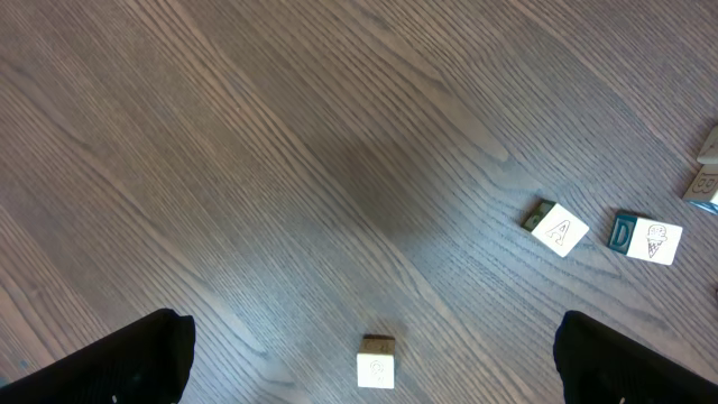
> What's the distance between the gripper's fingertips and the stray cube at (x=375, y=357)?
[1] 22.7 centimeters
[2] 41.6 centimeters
[1] 22.7 centimeters
